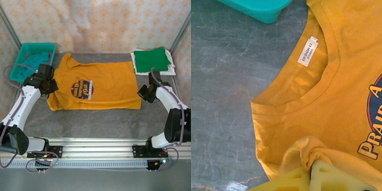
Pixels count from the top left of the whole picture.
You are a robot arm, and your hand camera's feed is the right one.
Q: I need the length of the neck label @ x=307, y=52.
A: 1.9 inches
Q: What width must the gripper clear to close on the neck label @ x=307, y=52?
A: 0.6 inches
Q: The neck label @ x=307, y=52 — depth?
A: 10.6 inches
Q: What's the depth to the collar @ x=323, y=84?
A: 10.4 inches
